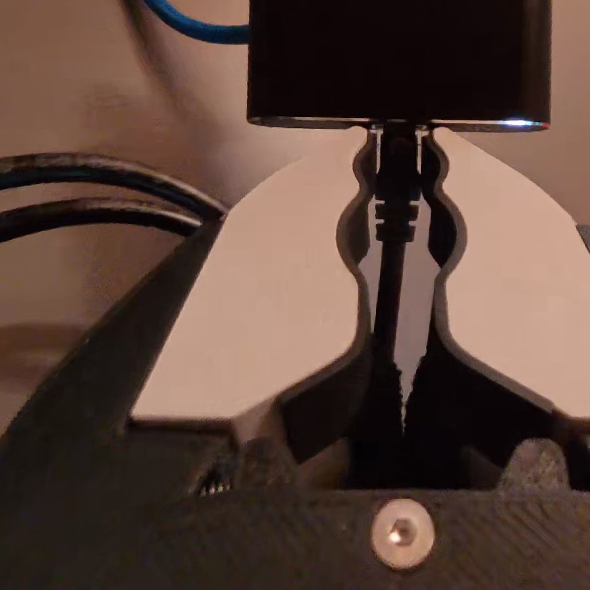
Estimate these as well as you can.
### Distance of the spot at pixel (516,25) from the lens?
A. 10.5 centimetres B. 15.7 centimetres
A

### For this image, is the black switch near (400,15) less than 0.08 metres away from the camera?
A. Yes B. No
B

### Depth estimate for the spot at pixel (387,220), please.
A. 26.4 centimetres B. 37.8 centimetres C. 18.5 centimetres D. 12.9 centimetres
D

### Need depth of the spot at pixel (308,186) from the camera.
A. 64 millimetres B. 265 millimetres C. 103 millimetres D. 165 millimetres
C

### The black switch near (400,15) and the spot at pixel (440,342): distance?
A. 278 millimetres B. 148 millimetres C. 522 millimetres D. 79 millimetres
D

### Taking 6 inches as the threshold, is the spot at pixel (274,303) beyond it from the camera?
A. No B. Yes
A

